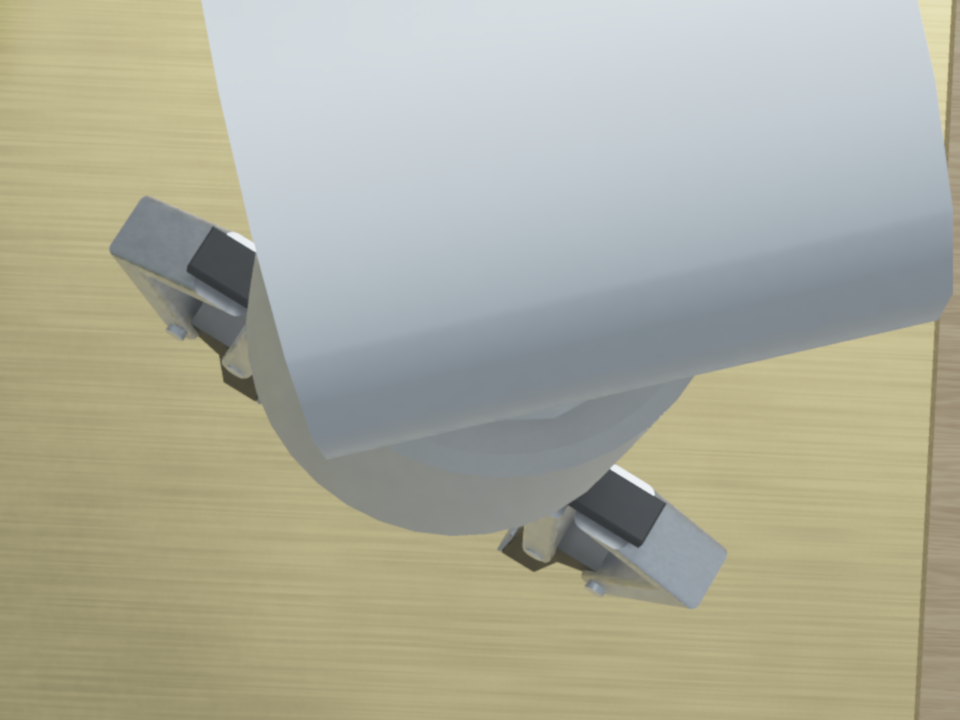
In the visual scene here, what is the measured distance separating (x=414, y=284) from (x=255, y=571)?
559 mm

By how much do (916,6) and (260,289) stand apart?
0.145m

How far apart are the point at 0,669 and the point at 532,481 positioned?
19.09 inches

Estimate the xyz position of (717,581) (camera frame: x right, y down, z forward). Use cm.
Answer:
(7.6, 7.1, 88.0)

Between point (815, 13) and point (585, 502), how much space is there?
0.227m

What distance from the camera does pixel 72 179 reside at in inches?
34.41

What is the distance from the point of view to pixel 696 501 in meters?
0.879

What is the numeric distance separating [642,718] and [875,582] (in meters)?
0.086

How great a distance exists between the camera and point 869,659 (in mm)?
881

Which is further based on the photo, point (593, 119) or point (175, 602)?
point (175, 602)

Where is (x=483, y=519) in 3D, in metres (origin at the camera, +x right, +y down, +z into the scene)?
(0.001, 0.027, 0.467)

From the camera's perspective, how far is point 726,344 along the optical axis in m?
0.346

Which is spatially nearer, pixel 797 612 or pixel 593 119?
pixel 593 119

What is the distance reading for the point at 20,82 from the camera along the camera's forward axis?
0.873 meters

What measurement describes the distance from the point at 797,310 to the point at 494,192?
1.72 inches

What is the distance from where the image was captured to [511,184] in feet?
1.066

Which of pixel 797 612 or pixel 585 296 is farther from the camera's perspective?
pixel 797 612

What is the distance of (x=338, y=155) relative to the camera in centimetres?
32.4

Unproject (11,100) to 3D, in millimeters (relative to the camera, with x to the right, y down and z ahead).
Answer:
(-148, -82, 873)

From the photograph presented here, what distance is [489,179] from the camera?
0.324 metres

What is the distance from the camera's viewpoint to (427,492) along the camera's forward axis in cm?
44.5
